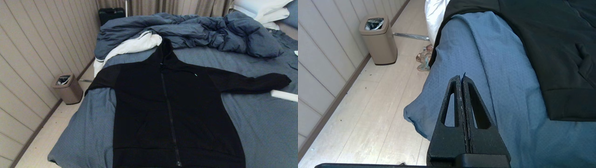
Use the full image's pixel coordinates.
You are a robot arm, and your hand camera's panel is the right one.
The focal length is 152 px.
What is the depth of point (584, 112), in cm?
30.9
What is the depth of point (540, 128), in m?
0.339
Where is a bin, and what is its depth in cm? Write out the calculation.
Position in the image: (378, 39)
Endpoints: (371, 15), (385, 64)
Size in pixels = √((385 − 371)² + (64 − 15)²) = 51 px
Actual size ≈ 37.0 cm
Distance from the camera = focal length × actual size / size in pixels = 152 × 37.0 / 51 = 110.3 cm
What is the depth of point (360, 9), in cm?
109.8
